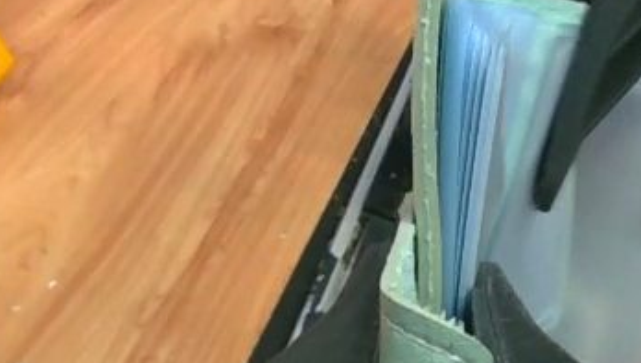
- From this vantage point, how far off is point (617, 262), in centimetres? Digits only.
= 70.1
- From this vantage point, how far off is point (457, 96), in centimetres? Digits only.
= 10.8
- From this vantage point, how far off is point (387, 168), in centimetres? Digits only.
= 69.4
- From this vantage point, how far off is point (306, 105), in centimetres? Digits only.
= 71.4
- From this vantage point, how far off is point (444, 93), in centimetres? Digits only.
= 10.9
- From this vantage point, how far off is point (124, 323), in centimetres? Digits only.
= 55.3
